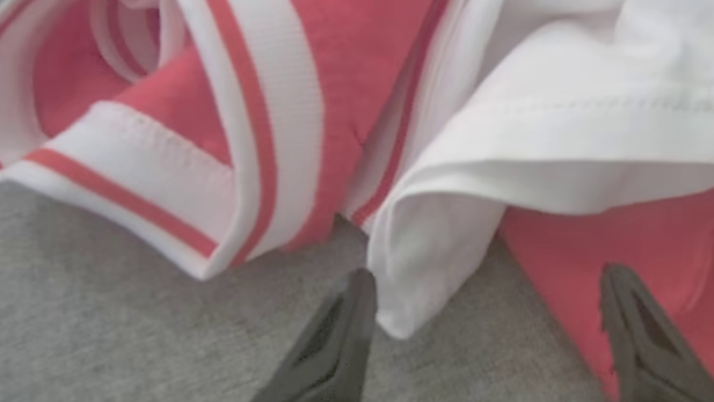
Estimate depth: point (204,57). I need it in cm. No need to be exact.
11 cm.
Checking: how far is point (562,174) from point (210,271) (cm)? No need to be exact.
7 cm.
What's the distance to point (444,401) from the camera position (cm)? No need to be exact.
11 cm.
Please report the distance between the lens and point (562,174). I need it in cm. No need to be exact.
10 cm.
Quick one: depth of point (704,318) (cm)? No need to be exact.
11 cm.
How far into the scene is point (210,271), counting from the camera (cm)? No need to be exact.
12 cm.
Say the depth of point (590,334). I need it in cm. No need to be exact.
11 cm.
